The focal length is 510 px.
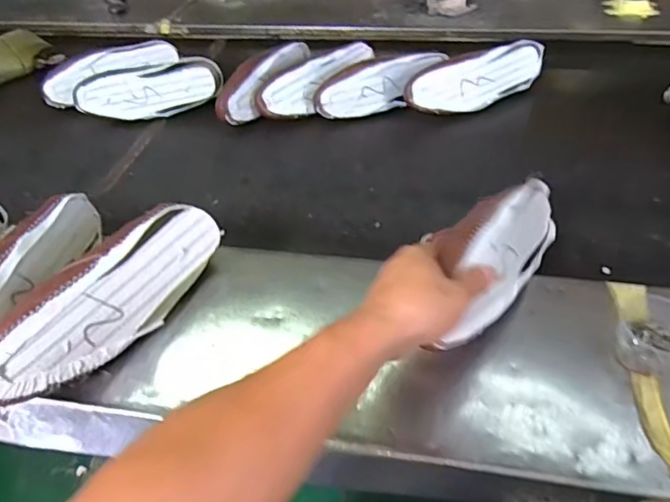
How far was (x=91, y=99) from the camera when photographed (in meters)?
0.93

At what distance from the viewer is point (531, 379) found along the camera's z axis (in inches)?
18.47

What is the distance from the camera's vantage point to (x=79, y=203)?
606 mm

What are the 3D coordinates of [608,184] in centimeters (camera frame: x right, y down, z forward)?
(38.5, -9.4, 71.9)

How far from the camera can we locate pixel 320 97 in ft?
2.83

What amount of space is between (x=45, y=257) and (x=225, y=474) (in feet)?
1.24

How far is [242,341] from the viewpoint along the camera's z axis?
52.8cm

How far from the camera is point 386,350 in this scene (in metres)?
0.36

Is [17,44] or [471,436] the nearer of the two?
[471,436]

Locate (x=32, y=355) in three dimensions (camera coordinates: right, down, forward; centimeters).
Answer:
(-27.0, 9.3, 46.2)

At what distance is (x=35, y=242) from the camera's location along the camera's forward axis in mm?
542

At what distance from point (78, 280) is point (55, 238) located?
0.11 metres

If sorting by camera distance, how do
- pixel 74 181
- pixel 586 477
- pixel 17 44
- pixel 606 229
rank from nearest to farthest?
pixel 586 477, pixel 606 229, pixel 74 181, pixel 17 44

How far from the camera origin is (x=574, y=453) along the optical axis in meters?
0.42

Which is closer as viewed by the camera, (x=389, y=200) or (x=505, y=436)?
(x=505, y=436)

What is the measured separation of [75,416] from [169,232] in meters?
0.19

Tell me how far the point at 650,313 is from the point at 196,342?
0.46m

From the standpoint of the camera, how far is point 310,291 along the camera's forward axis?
57.1 centimetres

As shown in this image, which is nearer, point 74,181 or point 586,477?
point 586,477

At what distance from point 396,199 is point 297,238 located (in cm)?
15.4

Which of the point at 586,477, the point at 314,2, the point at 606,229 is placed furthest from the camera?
the point at 314,2

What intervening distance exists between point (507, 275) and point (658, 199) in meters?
0.35

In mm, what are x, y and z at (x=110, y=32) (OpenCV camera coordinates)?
(-536, -522, 1237)
